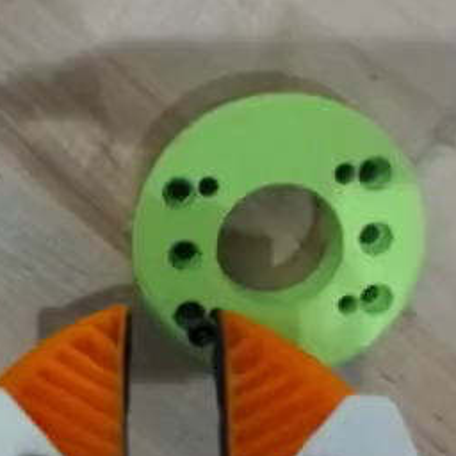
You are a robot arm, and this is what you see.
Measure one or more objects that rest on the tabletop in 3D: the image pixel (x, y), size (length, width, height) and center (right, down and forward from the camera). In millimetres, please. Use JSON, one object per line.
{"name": "green plastic ring", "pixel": [369, 269], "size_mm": [88, 79, 19], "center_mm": [15, 0, 212]}

